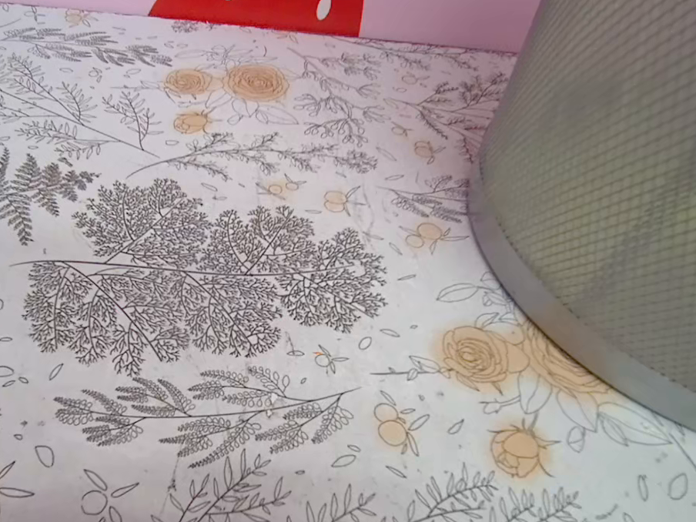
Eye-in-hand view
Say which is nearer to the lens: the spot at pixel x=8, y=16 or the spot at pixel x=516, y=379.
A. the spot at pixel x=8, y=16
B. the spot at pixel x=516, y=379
B
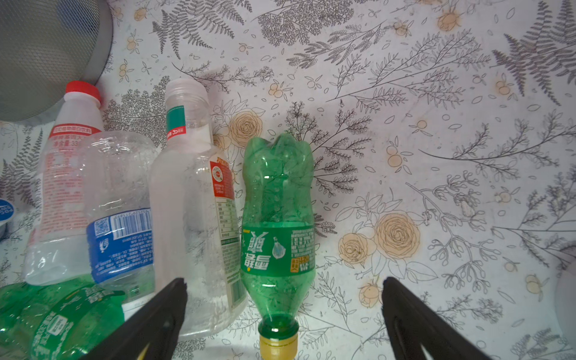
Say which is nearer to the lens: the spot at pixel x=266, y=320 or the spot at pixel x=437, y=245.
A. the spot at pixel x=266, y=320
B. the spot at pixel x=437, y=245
A
